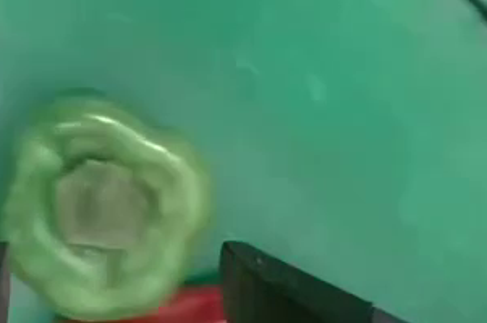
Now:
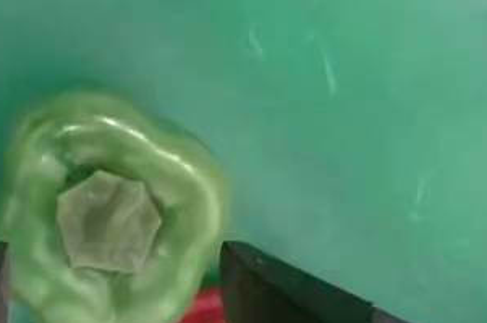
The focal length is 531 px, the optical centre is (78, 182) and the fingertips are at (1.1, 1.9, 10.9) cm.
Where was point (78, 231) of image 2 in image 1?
[73, 212]
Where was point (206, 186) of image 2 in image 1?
[188, 172]
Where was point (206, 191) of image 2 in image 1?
[188, 176]
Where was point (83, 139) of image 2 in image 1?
[76, 134]
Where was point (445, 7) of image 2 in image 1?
[421, 20]
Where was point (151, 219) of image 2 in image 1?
[138, 200]
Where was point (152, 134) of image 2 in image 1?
[140, 129]
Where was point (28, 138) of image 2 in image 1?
[28, 133]
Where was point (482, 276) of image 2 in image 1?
[483, 276]
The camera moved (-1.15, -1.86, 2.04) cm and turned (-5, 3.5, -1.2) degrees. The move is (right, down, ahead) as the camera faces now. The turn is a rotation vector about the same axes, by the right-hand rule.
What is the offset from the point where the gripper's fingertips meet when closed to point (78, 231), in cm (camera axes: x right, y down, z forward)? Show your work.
Match in image 1: (73, 212)
Lens distortion: small
With the camera's turn undone = (73, 212) rotated by (5, -3.5, 1.2) degrees = (40, 165)
Parallax in y = 165 - 231 = -66 px
Pixels from centre = 165 - 182 = -17 px
Depth = (focal length * move down - pixels from centre * move ahead) / parallax = (531 * (-1.86) - (-17) * 2.04) / (-66) = (-987.66 - (-34.68)) / (-66) = -952.98 / (-66) = 14.4 cm
Right of the camera = (x - centre x) * depth / focal length = (78 - 78) * 14.4 / 531 = 0.0 cm
Down from the camera = (y - centre y) * depth / focal length = (231 - 182) * 14.4 / 531 = 1.3 cm
Offset = (right, down, depth) - fingertips = (0.0, 1.3, 14.4) - (1.1, 1.9, 10.9) = (-1.1, -0.6, 3.5) cm
Between the fingers? no
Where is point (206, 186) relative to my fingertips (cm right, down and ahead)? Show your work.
Match in image 1: (188, 172)
Lens distortion: small
With the camera's turn undone = (188, 172) rotated by (5, -3.5, 1.2) degrees = (156, 128)
Parallax in y = 128 - 186 = -58 px
Pixels from centre = 128 - 182 = -54 px
Depth = (focal length * move down - pixels from centre * move ahead) / parallax = (531 * (-1.86) - (-54) * 2.04) / (-58) = (-987.66 - (-110.16)) / (-58) = -877.5 / (-58) = 15.1 cm
Right of the camera = (x - centre x) * depth / focal length = (206 - 78) * 15.1 / 531 = 3.6 cm
Down from the camera = (y - centre y) * depth / focal length = (186 - 182) * 15.1 / 531 = 0.1 cm
Offset = (right, down, depth) - fingertips = (3.6, 0.1, 15.1) - (1.1, 1.9, 10.9) = (2.5, -1.8, 4.2) cm
Between the fingers? no
